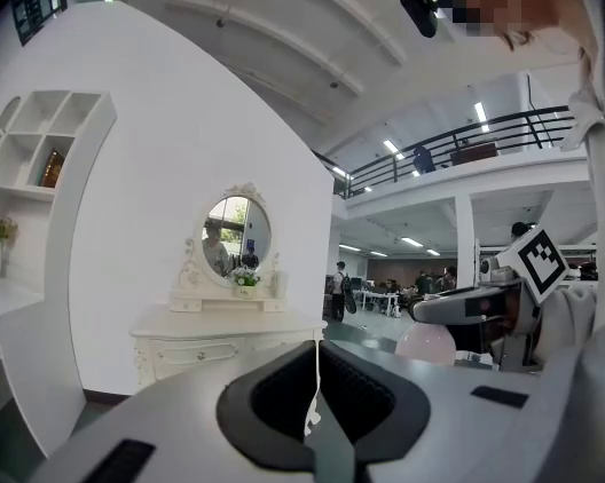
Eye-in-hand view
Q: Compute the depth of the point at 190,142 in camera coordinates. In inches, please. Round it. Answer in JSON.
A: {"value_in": 24}
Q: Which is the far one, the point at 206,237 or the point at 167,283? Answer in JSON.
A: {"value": "point at 206,237"}
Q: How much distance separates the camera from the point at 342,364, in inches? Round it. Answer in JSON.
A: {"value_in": 3}
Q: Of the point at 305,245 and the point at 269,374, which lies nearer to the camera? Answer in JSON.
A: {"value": "point at 269,374"}
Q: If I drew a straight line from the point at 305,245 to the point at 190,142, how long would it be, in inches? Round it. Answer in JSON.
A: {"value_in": 28}
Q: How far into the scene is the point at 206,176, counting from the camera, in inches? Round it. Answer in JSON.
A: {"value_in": 25}
